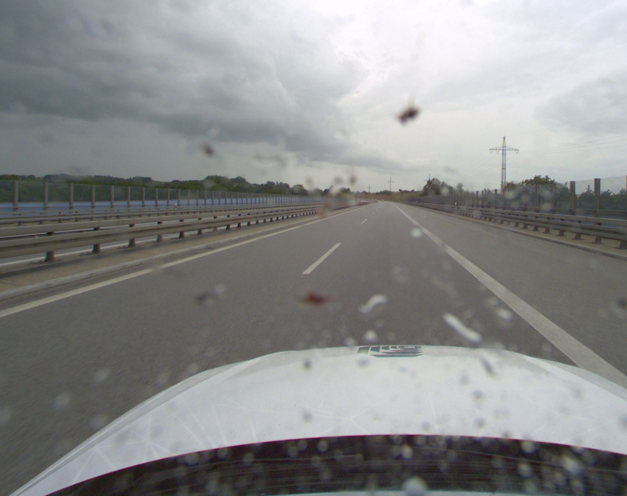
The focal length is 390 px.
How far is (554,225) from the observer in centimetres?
1372

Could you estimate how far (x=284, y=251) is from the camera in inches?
491

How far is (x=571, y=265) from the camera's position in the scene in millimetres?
8027

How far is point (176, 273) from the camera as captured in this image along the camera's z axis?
9.22m

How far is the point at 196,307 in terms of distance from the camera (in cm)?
615

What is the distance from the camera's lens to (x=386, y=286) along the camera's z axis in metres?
6.89

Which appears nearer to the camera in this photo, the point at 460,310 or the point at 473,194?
the point at 460,310

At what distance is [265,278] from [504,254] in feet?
21.1

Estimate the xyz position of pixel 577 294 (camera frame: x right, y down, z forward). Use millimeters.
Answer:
(4149, 758, 5625)

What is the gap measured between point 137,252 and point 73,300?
467cm

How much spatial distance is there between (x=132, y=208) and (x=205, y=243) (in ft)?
84.2

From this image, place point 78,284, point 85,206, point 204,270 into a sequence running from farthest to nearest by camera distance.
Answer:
point 85,206 → point 204,270 → point 78,284

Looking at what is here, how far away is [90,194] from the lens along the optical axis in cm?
3222

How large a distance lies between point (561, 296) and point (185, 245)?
11118 mm

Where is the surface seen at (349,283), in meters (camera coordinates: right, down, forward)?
(0.71, 0.64, 7.28)

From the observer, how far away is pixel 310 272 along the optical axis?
8.55 meters

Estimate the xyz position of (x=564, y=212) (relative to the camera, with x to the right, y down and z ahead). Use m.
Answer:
(11.30, -1.48, 15.82)

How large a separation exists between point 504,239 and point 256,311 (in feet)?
36.3

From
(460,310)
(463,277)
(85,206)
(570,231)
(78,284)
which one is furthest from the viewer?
(85,206)

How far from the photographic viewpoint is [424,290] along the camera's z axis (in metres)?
6.45

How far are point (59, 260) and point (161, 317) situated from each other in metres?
5.56

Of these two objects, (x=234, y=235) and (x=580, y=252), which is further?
(x=234, y=235)
